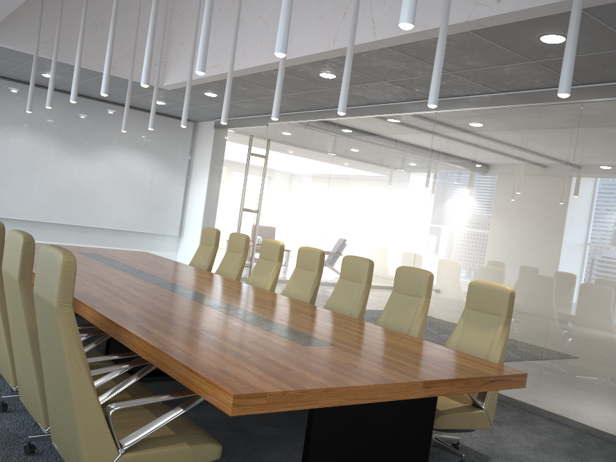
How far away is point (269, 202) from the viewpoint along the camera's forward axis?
35.8 feet

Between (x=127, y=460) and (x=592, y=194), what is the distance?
524 cm

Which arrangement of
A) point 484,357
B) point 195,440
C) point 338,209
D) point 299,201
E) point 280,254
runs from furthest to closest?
point 299,201 > point 338,209 > point 280,254 > point 484,357 > point 195,440

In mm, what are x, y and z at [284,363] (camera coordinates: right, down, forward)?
(-132, 742, 3432)

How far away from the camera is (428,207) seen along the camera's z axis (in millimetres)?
8006

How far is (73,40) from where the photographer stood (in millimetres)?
8874

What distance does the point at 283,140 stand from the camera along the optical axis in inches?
425

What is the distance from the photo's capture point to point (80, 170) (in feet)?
39.4

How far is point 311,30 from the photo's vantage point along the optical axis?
6727 mm

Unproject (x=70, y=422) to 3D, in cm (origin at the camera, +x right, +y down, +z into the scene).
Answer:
(-115, 93, 296)

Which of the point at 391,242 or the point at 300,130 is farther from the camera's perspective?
the point at 300,130

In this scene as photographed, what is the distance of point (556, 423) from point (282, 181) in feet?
19.8

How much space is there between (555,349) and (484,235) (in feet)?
5.06

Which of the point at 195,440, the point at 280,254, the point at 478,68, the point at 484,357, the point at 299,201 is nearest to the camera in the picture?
the point at 195,440

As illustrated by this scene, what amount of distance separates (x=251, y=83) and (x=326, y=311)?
4232 mm

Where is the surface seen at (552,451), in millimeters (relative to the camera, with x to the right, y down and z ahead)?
(2143, 1931, 5372)

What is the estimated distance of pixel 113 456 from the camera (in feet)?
9.70

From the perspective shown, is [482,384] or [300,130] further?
[300,130]

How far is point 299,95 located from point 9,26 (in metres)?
4.06

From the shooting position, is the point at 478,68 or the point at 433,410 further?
the point at 478,68

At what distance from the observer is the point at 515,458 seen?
504 cm

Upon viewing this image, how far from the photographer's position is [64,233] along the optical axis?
479 inches

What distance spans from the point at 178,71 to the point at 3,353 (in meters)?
6.04
